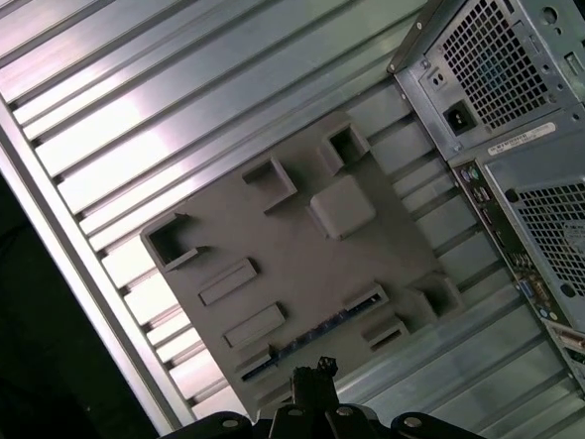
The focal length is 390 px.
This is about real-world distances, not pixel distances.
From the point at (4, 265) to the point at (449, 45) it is 134.8 cm.
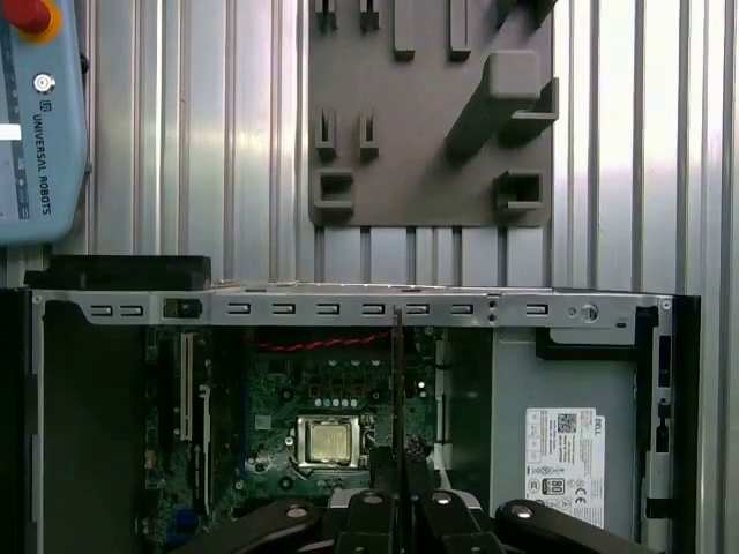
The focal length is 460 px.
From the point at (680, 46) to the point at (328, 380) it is 42.1 cm.
